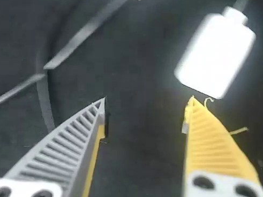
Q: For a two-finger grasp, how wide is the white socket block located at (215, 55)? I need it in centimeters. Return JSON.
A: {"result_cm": 3.5}
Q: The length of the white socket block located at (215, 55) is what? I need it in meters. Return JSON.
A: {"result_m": 0.052}
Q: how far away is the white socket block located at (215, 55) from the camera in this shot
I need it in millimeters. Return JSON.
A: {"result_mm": 142}
